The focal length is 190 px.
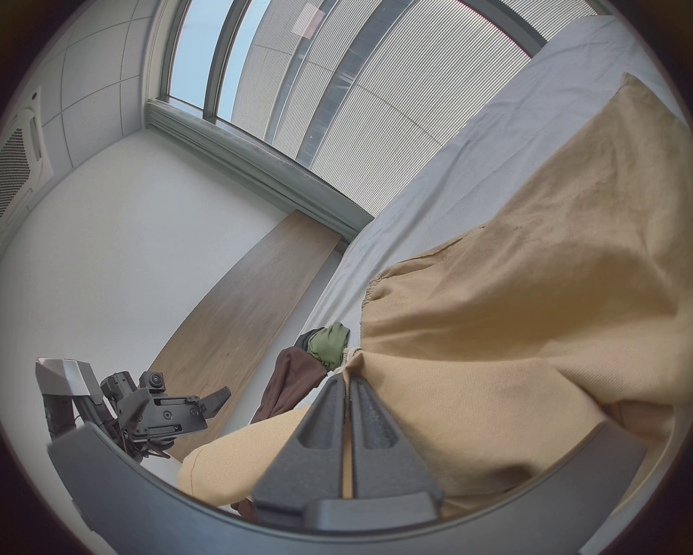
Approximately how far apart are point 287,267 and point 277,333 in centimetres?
37.5

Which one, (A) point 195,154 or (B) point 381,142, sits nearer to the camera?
(B) point 381,142

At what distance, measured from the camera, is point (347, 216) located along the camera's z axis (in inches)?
45.79

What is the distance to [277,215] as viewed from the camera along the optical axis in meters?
1.263

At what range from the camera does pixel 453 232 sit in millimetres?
248

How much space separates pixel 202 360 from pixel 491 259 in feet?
3.086

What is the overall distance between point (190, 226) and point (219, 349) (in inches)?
30.70

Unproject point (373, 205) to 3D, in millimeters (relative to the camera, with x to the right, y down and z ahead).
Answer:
(174, -463, 1148)

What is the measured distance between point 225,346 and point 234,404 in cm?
24.5

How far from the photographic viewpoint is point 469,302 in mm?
92

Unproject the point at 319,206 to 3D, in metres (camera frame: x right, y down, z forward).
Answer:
(-0.171, -0.462, 1.151)

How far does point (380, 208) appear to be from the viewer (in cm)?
114.2

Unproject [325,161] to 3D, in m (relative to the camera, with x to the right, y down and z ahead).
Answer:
(-0.129, -0.722, 1.046)

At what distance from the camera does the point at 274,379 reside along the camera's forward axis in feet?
1.351

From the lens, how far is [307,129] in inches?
37.55

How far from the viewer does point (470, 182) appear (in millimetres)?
279

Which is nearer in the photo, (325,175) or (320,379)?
(320,379)

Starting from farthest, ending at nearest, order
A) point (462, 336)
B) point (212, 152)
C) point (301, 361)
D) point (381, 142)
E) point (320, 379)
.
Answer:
point (212, 152)
point (381, 142)
point (301, 361)
point (320, 379)
point (462, 336)

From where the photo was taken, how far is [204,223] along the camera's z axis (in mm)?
973

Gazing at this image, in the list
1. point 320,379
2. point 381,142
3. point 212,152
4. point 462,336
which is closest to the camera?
point 462,336

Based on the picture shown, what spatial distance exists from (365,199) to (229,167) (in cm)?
105.0

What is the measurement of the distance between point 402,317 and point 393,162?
1.059 meters

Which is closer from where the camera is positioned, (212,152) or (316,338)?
(316,338)
